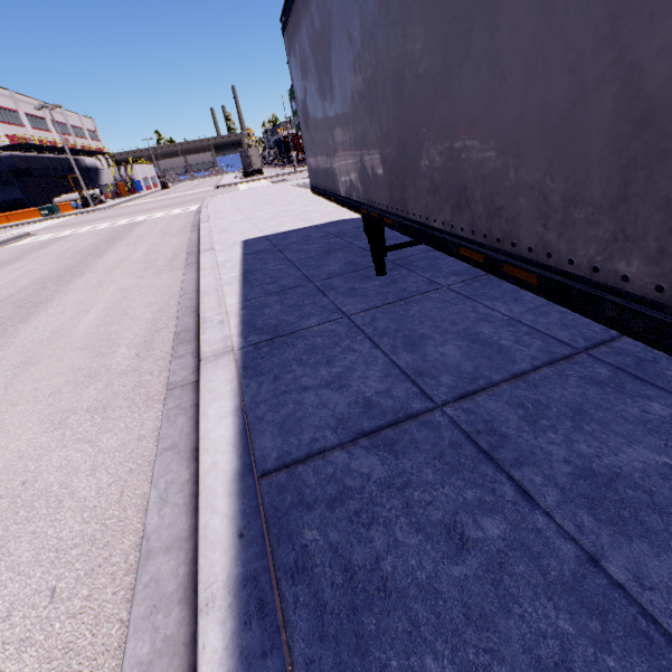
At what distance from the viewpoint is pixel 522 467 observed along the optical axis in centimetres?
190

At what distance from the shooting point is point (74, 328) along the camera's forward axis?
5.85 metres

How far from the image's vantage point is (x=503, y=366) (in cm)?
269

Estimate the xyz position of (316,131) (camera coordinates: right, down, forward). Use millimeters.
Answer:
(-294, -3191, 5502)

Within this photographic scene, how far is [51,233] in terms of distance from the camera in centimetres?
2252

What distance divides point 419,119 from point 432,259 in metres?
2.90

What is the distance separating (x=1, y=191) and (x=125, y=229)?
43.0 m

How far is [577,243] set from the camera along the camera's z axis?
142 cm

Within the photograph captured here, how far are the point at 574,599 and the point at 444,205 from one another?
211 centimetres

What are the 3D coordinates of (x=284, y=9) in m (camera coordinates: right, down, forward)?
(-0.83, -5.26, 5.65)

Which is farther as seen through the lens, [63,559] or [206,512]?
[63,559]

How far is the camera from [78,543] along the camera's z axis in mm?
2268

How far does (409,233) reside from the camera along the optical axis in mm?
2950

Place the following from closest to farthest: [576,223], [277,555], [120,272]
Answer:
[576,223]
[277,555]
[120,272]

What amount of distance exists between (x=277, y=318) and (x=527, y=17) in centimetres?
332

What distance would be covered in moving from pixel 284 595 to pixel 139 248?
41.4 ft

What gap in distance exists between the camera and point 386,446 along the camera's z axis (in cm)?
219

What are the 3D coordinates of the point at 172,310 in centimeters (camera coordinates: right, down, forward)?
(-266, -42, 584)

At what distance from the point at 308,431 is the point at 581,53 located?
2.27 metres

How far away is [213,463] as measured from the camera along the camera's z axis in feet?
7.46

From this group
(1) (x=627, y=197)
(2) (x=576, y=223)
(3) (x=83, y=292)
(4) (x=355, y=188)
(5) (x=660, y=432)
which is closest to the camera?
(1) (x=627, y=197)

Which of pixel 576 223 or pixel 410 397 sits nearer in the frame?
pixel 576 223
